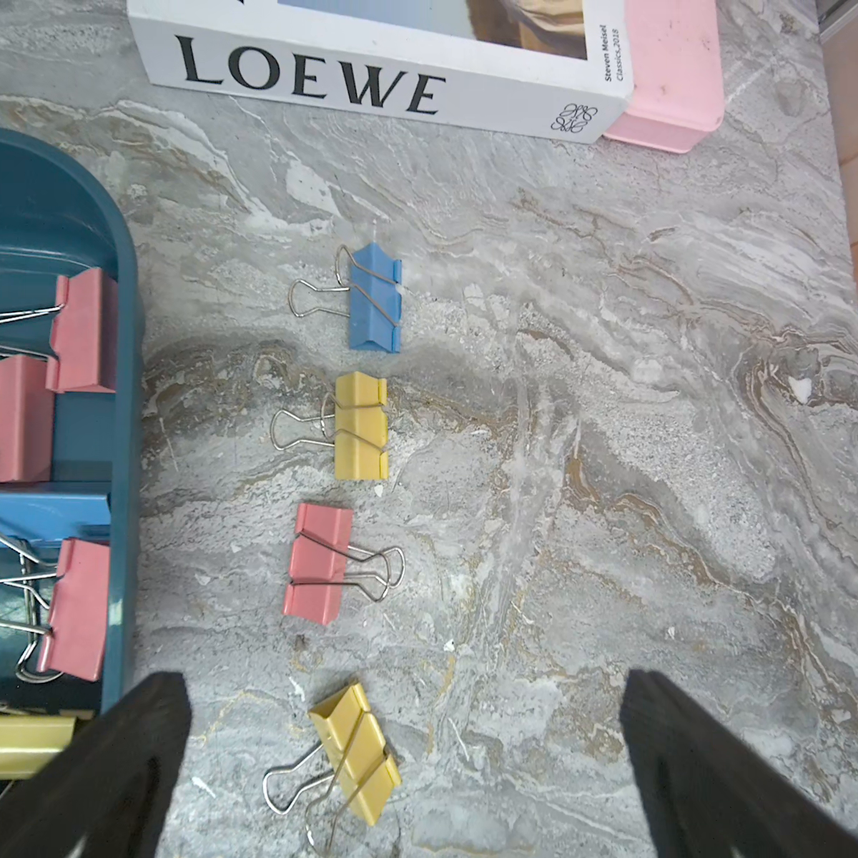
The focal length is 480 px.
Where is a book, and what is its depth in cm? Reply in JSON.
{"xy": [525, 66], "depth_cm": 27.0}
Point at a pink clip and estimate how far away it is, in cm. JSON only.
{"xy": [72, 648], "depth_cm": 20.0}
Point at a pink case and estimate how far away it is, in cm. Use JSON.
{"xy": [673, 114], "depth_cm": 30.9}
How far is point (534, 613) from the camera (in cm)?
27.5
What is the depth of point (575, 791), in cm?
26.7
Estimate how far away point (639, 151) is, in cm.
33.7
